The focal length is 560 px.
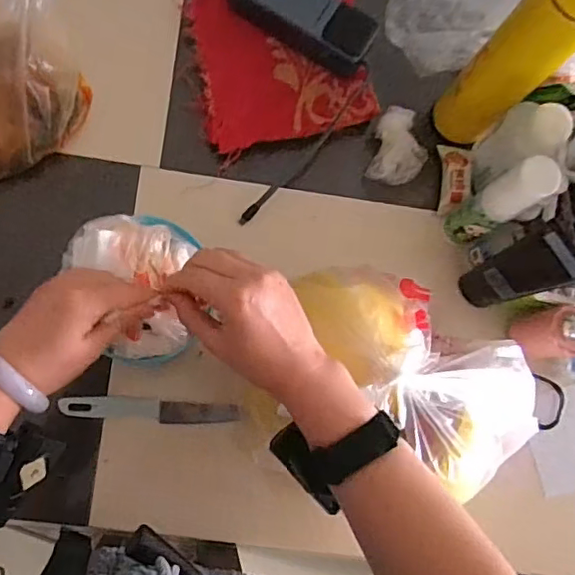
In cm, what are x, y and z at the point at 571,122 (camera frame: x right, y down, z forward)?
(24.8, -14.3, 55.3)

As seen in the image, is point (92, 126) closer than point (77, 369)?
No

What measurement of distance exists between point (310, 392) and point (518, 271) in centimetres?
28.0

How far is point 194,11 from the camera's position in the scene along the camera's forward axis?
63.1 centimetres

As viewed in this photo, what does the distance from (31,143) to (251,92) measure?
0.773ft

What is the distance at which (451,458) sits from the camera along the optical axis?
0.44 meters

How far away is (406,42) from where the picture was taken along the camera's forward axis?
25.56 inches

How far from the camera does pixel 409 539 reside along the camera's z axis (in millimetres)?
341

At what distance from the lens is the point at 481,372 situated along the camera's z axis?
0.51 m

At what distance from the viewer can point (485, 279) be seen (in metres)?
0.59

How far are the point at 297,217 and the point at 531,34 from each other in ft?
0.85

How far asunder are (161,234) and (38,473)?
20.6 cm

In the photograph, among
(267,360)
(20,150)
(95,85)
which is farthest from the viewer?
(95,85)

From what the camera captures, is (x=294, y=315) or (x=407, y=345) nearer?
(x=294, y=315)

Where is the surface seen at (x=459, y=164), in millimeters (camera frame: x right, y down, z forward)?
(179, -127, 645)

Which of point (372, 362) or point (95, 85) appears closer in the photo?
point (372, 362)

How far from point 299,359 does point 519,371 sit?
273mm

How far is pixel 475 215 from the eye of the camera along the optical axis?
1.898 feet

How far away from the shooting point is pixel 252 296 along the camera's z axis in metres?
0.35

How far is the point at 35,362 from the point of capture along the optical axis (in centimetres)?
33.7

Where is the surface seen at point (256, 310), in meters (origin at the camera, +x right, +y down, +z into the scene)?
(-0.021, 0.016, 0.354)

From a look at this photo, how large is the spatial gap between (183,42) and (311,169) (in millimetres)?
197

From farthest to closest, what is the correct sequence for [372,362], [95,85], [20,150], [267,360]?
[95,85]
[20,150]
[372,362]
[267,360]
